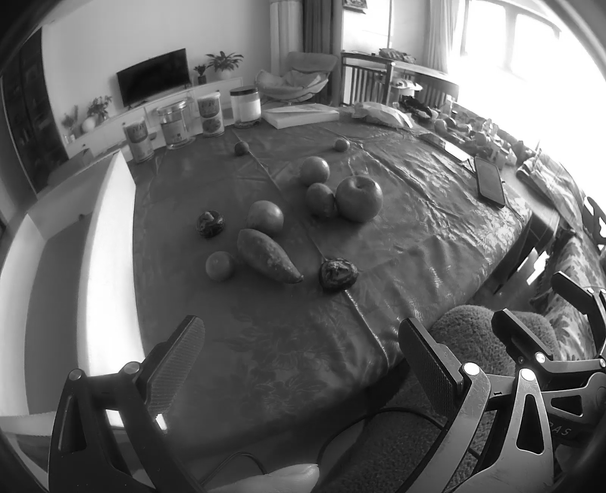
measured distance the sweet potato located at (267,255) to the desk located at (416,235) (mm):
222
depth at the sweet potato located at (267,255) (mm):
251
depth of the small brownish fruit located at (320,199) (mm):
315
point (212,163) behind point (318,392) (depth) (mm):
266
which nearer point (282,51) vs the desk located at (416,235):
desk located at (416,235)
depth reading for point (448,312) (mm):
231
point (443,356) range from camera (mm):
73
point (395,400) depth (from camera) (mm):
176
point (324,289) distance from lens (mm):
261
